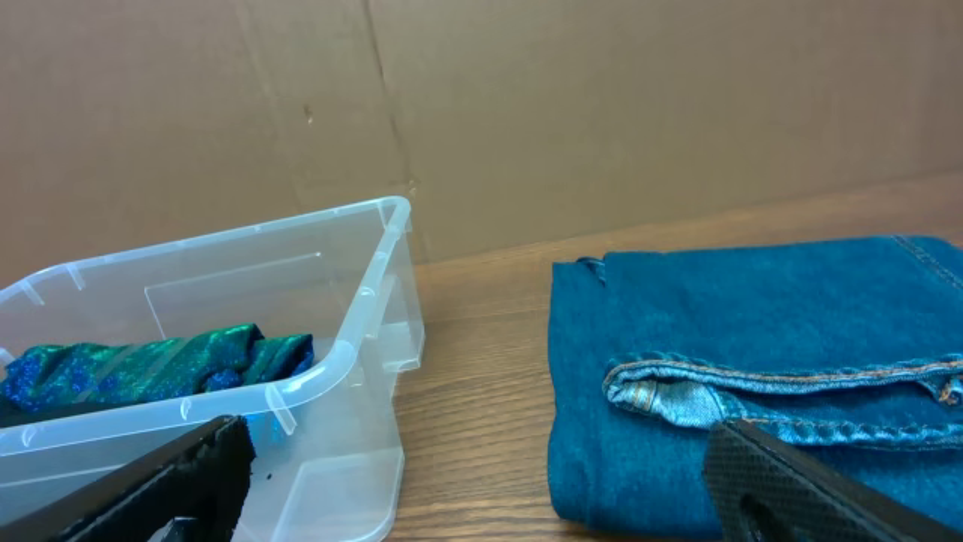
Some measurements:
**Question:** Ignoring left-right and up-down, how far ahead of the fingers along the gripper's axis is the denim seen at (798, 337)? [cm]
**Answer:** 19.2 centimetres or so.

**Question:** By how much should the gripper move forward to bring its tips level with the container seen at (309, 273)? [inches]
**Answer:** Close to 14.2 inches.

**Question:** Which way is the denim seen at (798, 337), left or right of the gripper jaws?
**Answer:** Pretty sure it's right.

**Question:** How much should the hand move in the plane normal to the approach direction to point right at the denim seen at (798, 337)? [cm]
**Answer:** The gripper should go 20.3 centimetres right and 9.7 centimetres down.

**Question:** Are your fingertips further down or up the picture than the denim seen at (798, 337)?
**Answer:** The fingertips are further down in the picture.

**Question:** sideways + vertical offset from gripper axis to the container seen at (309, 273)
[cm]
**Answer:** You'd move 16.7 centimetres left and 13.1 centimetres down.

